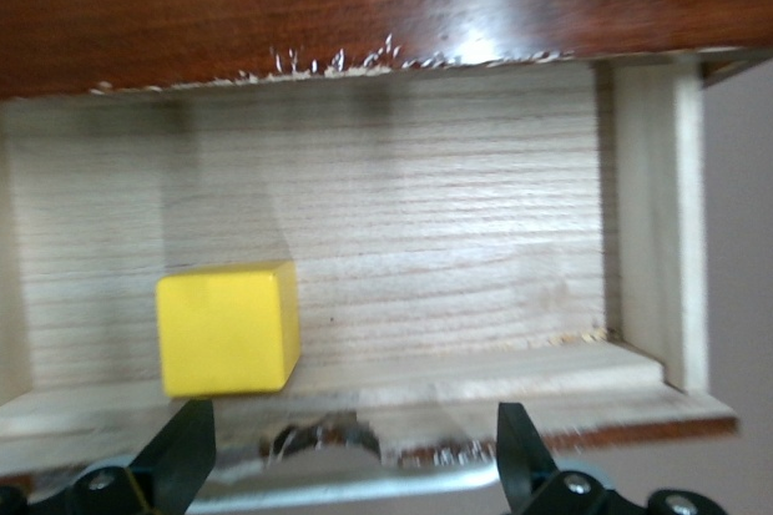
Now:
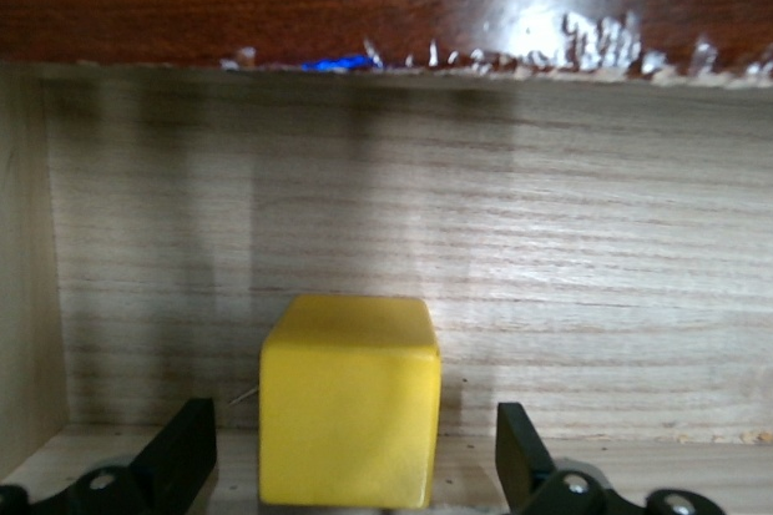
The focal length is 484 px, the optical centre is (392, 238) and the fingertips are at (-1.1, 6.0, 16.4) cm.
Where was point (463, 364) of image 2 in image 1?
[328, 307]
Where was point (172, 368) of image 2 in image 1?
[112, 334]
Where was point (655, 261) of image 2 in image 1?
[457, 213]
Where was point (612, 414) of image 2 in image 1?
[447, 334]
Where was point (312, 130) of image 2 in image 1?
[198, 148]
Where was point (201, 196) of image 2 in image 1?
[123, 203]
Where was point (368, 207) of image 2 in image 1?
[244, 198]
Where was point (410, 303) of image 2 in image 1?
[279, 261]
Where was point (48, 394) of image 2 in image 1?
[16, 361]
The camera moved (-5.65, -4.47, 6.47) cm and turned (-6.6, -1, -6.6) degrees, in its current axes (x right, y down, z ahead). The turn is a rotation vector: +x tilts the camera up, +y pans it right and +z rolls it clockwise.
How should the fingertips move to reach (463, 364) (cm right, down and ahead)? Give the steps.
Match in image 1: (328, 307)
Lens distortion: small
With the camera's turn undone = (328, 307) rotated by (6.6, 1, 6.6) degrees = (333, 244)
Shift in x = 333 − 463 = -130 px
Pixels from centre = 333 − 392 = -59 px
Depth = (focal length × move right − pixels from centre × move ahead) ÷ shift = (484 × (-5.65) − (-59) × 6.47) ÷ (-130) = (-2734.6 − (-381.73)) ÷ (-130) = -2352.87 ÷ (-130) = 18.1 cm
Right of the camera = (x − centre x) × depth ÷ focal length = (463 − 392) × 18.1 ÷ 484 = 2.7 cm
Down from the camera = (y − centre y) × depth ÷ focal length = (364 − 238) × 18.1 ÷ 484 = 4.7 cm
From the fingertips = (right, down, depth) − fingertips = (2.7, 4.7, 18.1) − (-1.1, 6.0, 16.4) = (3.8, -1.3, 1.7) cm
Between the fingers? no
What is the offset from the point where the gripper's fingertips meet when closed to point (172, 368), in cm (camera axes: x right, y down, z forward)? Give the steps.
Match in image 1: (112, 334)
Lens distortion: small
With the camera's turn undone = (112, 334) rotated by (6.6, 1, 6.6) degrees = (121, 245)
Shift in y = 245 − 368 = -123 px
Pixels from centre = 245 − 238 = 7 px
Depth = (focal length × move down − pixels from centre × move ahead) ÷ shift = (484 × (-4.47) − 7 × 6.47) ÷ (-123) = (-2163.48 − 45.29) ÷ (-123) = -2208.77 ÷ (-123) = 18.0 cm
Right of the camera = (x − centre x) × depth ÷ focal length = (172 − 392) × 18.0 ÷ 484 = -8.2 cm
Down from the camera = (y − centre y) × depth ÷ focal length = (368 − 238) × 18.0 ÷ 484 = 4.8 cm
From the fingertips = (right, down, depth) − fingertips = (-8.2, 4.8, 18.0) − (-1.1, 6.0, 16.4) = (-7.1, -1.2, 1.6) cm
Between the fingers? no
